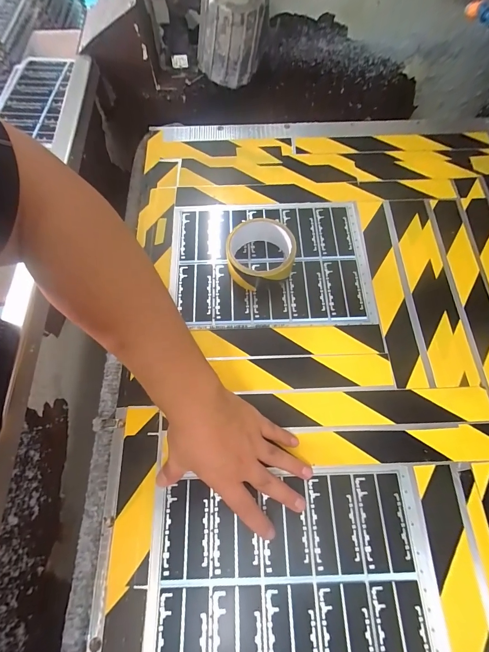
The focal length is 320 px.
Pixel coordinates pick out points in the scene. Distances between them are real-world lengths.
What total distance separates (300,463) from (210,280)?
254 millimetres

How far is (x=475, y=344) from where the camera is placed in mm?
403

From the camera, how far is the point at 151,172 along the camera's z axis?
51.1cm

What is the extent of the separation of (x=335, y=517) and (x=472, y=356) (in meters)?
0.258

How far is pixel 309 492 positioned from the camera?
0.342m

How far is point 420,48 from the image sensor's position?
2.104ft

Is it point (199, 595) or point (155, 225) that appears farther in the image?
point (155, 225)

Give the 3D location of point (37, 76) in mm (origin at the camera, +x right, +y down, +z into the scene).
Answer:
(-437, -527, 670)

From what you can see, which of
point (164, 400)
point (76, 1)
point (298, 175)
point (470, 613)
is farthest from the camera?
point (76, 1)

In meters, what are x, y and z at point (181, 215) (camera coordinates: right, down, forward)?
(-0.095, -0.167, 0.481)

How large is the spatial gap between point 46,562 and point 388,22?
3.436ft

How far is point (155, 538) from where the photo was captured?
1.075ft

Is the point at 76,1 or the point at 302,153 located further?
the point at 76,1

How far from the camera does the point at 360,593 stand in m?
0.306

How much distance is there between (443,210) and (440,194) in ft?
0.090

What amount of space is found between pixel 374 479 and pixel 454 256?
32.6 centimetres

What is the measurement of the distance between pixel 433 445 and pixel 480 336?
0.517ft

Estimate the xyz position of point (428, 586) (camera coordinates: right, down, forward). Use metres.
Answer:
(0.180, 0.254, 0.310)

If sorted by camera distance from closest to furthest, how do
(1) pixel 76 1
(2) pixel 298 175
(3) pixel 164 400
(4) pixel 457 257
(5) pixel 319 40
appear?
(3) pixel 164 400
(4) pixel 457 257
(2) pixel 298 175
(5) pixel 319 40
(1) pixel 76 1

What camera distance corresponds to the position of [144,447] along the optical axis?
360mm

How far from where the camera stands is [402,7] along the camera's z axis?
0.592m

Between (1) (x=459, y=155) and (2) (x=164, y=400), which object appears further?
(1) (x=459, y=155)

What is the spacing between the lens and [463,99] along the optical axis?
72.8 centimetres
